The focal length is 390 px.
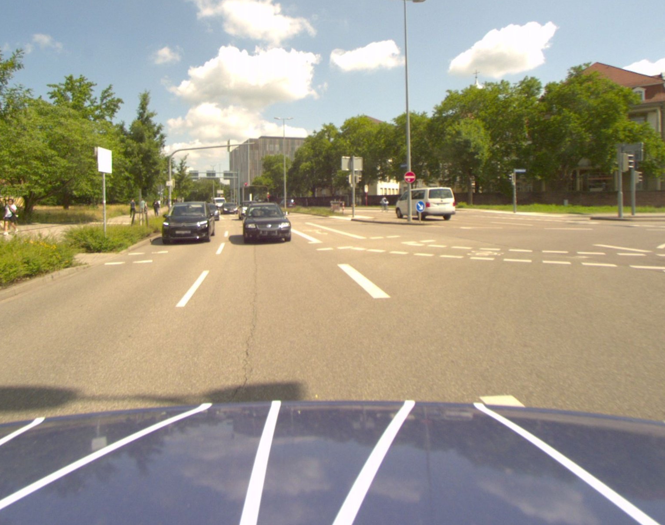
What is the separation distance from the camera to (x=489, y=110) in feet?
199

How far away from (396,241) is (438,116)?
62786 mm

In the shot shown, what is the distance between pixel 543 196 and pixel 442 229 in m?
47.7

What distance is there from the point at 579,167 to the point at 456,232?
47284 millimetres

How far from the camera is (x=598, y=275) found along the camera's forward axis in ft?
28.9

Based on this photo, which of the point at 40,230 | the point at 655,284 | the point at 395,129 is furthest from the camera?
the point at 395,129

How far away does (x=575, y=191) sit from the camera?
2282 inches

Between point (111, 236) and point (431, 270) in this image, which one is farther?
point (111, 236)

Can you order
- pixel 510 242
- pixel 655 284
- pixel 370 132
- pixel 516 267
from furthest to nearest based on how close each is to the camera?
pixel 370 132 → pixel 510 242 → pixel 516 267 → pixel 655 284

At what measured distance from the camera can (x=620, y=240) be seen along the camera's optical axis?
14296 mm

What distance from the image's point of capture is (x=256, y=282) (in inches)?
318

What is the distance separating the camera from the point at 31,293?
22.3ft

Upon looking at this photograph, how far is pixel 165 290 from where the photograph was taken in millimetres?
7300

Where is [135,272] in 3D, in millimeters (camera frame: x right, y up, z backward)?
(-4806, -260, -9061)

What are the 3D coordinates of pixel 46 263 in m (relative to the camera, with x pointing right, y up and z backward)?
(-6.10, -0.05, -7.69)

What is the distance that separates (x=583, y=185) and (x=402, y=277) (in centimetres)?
6971

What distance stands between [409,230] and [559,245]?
7.21m

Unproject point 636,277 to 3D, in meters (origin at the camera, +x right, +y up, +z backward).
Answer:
(5.73, -0.19, -8.67)

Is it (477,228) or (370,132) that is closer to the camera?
(477,228)

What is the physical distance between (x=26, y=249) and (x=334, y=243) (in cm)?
995

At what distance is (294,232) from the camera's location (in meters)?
20.4

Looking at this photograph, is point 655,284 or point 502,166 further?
point 502,166

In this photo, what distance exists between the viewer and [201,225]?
1424 centimetres
